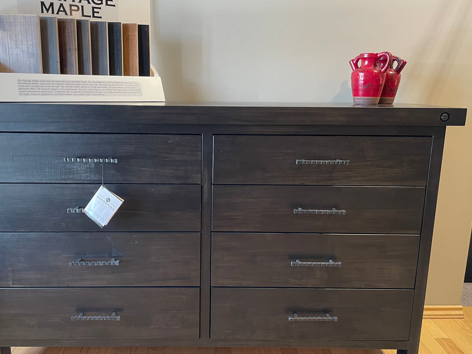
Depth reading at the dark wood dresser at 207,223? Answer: The dark wood dresser at 207,223 sits about 1.61 meters away.
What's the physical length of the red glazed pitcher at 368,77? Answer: Maybe 0.19 meters.
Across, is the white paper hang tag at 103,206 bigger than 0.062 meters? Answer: Yep.
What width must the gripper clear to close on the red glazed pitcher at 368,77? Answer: 0.12 meters
